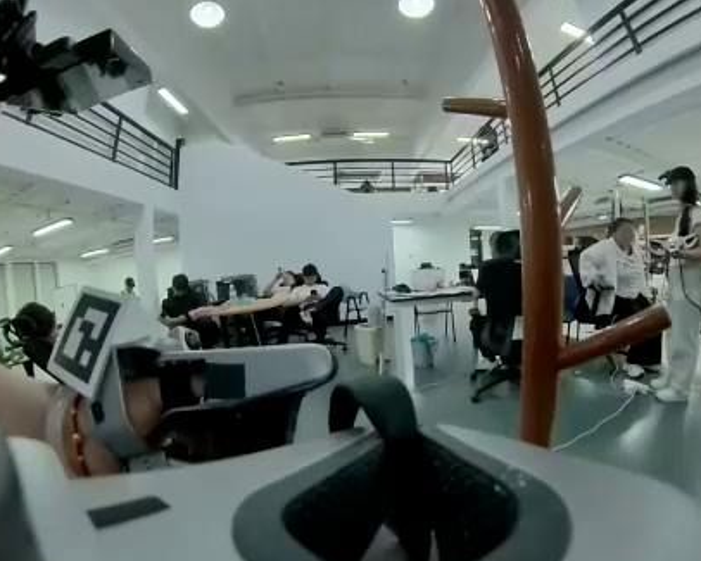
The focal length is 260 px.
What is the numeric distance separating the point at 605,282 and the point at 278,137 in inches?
276.70

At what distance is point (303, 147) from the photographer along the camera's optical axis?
243.63 inches

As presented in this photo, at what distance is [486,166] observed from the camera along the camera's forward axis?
398.9cm

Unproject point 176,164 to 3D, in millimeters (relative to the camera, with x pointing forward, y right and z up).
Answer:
(4630, -3460, 2262)

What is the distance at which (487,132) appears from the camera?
429.3 cm

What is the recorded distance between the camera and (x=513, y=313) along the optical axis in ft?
4.687

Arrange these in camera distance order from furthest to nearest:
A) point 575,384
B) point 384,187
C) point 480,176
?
point 384,187, point 480,176, point 575,384

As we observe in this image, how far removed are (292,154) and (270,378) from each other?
272.88 inches

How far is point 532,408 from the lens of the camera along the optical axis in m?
0.164

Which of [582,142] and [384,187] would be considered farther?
[384,187]

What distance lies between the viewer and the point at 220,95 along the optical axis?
5235 millimetres

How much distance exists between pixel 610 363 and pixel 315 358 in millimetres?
2860

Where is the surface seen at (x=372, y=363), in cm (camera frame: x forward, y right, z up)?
(264.8, 21.3, -87.2)

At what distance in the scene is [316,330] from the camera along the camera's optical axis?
2.771 metres

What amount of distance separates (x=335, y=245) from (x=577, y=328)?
369.1 centimetres

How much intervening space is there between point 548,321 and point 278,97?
740.2 cm

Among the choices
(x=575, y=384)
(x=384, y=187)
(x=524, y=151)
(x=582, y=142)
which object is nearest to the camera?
(x=524, y=151)

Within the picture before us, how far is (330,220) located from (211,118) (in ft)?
13.056

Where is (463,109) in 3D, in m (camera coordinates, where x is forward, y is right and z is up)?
(0.222, 0.107, 0.176)

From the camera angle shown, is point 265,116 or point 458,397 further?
point 265,116

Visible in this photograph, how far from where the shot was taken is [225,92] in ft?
17.421

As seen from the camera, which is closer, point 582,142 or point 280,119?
point 582,142

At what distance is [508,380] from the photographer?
5.564 ft
